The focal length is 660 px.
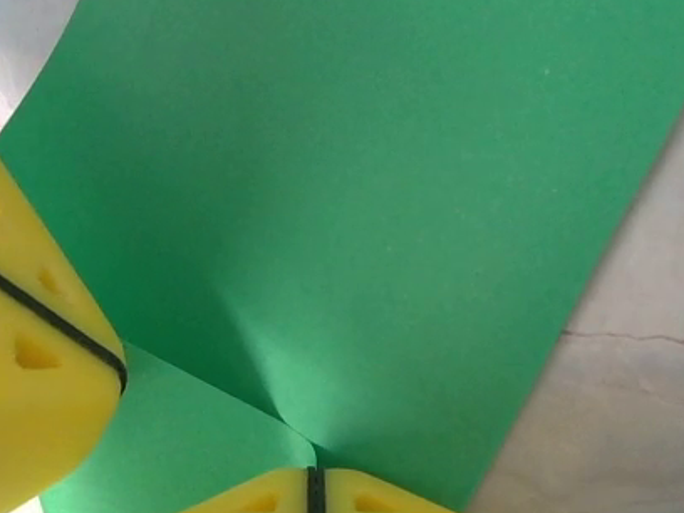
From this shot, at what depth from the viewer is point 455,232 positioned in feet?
0.270

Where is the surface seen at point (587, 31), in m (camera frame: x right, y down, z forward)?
(0.027, -0.025, 0.073)

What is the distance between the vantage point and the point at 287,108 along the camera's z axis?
0.093 meters

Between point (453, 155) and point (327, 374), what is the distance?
3.5cm

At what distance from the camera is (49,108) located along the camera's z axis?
12.0 centimetres

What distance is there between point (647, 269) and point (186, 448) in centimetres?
7.4

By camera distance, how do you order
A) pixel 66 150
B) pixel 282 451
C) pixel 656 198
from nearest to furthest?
1. pixel 656 198
2. pixel 282 451
3. pixel 66 150

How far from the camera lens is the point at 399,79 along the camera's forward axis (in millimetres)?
84

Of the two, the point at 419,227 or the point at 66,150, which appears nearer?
the point at 419,227

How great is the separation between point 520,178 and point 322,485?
0.045 metres

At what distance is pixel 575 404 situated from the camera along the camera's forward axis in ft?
0.252

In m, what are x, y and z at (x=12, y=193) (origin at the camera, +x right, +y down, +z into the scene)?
(-0.042, -0.008, 0.082)

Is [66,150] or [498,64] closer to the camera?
[498,64]

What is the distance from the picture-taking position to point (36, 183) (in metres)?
0.123

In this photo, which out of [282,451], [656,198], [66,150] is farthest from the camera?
[66,150]

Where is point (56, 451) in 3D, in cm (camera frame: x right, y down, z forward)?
(-3.2, 2.2, 7.2)

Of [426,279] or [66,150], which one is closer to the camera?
[426,279]

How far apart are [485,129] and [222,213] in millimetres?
42

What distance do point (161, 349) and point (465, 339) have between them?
0.053 m

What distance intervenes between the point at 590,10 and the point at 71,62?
8.7 cm

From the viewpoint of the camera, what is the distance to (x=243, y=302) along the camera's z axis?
0.100 metres

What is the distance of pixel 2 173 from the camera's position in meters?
0.083

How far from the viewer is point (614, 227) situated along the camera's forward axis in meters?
0.073
